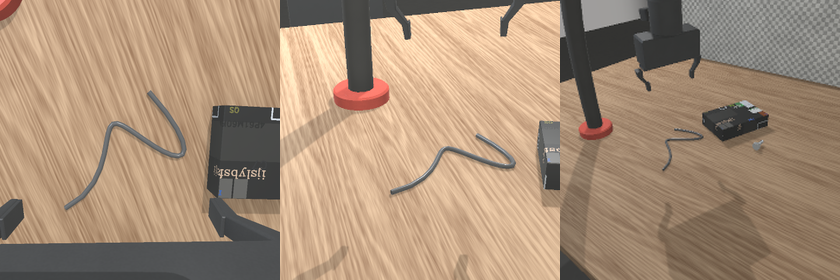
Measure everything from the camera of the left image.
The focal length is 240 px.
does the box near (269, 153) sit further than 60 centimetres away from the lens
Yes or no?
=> No.
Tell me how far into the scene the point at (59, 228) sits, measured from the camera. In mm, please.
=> About 305 millimetres.
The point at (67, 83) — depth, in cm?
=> About 28.6 centimetres.
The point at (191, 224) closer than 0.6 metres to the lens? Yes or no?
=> Yes.
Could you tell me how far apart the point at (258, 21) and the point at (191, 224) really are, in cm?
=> About 26.7 centimetres.
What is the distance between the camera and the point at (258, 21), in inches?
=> About 11.4 inches.
